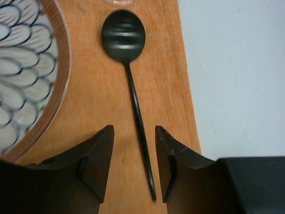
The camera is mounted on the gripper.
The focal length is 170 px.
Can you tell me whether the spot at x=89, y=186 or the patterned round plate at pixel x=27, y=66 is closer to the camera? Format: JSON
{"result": "spot at x=89, y=186"}
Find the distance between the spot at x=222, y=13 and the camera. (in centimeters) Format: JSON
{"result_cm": 27.6}
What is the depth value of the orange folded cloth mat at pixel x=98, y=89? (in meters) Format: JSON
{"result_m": 0.180}
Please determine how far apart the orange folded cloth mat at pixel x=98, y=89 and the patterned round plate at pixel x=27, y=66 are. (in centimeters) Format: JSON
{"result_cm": 6.5}
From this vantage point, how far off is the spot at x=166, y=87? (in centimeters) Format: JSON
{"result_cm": 20.8}
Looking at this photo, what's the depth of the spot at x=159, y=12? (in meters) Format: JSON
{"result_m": 0.211}
